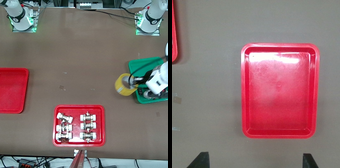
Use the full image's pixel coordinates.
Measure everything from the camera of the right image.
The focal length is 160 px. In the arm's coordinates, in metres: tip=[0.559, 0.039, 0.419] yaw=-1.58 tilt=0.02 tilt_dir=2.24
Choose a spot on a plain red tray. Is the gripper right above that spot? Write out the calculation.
Plain red tray: at (279, 89)
Spot straight below the gripper: (265, 100)
Error right in the picture ≈ 0.052 m
Error up in the picture ≈ 0.037 m
Picture right, in the arm's axes = (cos(yaw), sin(yaw)) = (cos(-1.58), sin(-1.58)) = (-0.009, -1.000)
Picture up, in the arm's axes = (-sin(yaw), cos(yaw)) = (1.000, -0.009)
Move = error right · picture right + error up · picture up = 0.052 · (-0.009, -1.000) + 0.037 · (1.000, -0.009) = (0.037, -0.052) m
Target = tip + move = (0.559, 0.039) + (0.037, -0.052) = (0.596, -0.013) m
Length of the move = √(0.037² + (-0.052)²) = 0.064 m
Lined up (within 0.02 m)? 0.064 ≥ 0.02, so no
